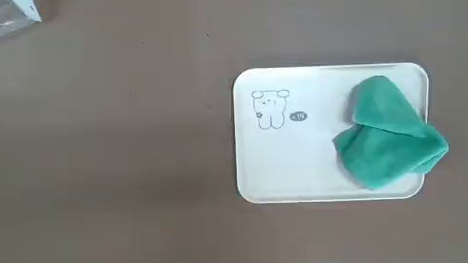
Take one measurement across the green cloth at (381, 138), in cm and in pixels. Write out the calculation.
Actual span ≈ 13.6 cm
Edges: (347, 170), (414, 109)
Span in the image = √((414 − 347)² + (170 − 109)²) = 91 px
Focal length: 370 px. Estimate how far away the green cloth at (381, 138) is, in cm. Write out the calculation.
Depth = focal length × actual span ÷ span in the image = 370 × 13.6 ÷ 91 = 55.3 cm
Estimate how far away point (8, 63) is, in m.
0.594
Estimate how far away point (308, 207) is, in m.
0.621
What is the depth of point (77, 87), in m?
0.598
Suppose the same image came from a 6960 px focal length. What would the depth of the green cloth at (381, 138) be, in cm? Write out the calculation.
Depth = focal length × actual span ÷ span in the image = 6960 × 13.6 ÷ 91 = 1040.2 cm
